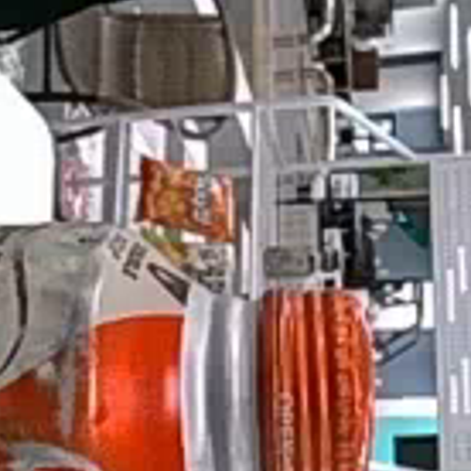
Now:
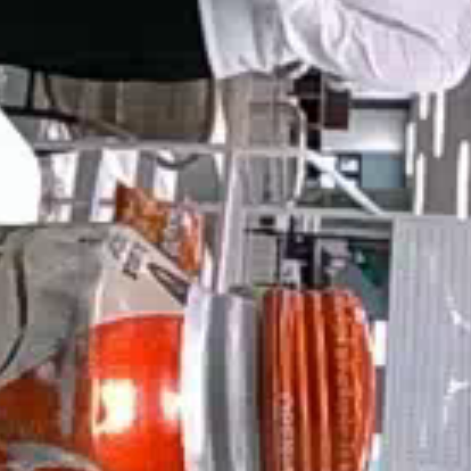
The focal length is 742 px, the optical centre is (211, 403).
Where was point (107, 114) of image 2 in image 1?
[126, 90]
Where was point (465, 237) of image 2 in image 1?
out of view
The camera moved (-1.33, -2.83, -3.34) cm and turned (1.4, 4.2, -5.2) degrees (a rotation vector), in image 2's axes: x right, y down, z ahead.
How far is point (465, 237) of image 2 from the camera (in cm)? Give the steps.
In image 1: out of view, so can't triangulate
Depth: about 159.8 cm
